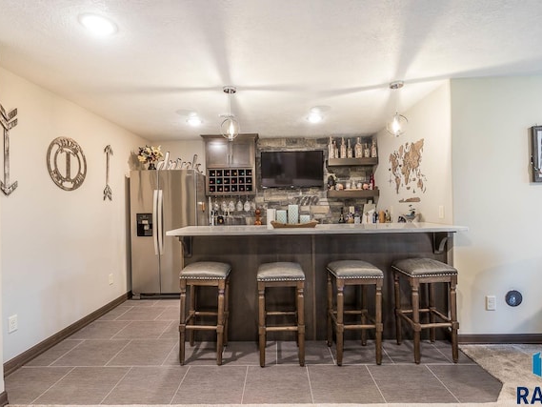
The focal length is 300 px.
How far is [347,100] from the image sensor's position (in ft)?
10.4

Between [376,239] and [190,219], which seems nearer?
[376,239]

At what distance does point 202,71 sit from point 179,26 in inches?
23.9

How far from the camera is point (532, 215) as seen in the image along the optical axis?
2629 millimetres

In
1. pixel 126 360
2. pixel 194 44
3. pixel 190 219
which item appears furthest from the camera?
pixel 190 219

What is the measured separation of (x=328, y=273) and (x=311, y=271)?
17 centimetres

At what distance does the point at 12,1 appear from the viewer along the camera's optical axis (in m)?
1.59

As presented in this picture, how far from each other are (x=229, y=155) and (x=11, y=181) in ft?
9.26

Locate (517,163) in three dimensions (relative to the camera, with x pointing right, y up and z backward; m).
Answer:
(2.19, 0.36, -2.64)

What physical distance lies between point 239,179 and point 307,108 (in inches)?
71.2

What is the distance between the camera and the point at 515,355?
243cm

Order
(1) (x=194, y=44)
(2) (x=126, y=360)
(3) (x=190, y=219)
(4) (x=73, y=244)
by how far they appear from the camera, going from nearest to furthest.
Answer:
(1) (x=194, y=44) < (2) (x=126, y=360) < (4) (x=73, y=244) < (3) (x=190, y=219)

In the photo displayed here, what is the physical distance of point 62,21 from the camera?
1751 mm

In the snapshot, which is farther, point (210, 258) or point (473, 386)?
point (210, 258)

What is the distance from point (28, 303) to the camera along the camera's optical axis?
249 centimetres

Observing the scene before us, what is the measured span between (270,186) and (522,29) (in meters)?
3.48

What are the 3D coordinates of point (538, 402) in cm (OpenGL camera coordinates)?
(167, -124, -186)

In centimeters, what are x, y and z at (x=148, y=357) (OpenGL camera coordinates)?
(-103, -130, -249)

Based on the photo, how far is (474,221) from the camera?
8.74 ft

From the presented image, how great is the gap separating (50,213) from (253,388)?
2385 millimetres

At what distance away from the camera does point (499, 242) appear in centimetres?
265

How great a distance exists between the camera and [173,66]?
7.61 ft

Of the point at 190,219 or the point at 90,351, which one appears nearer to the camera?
the point at 90,351
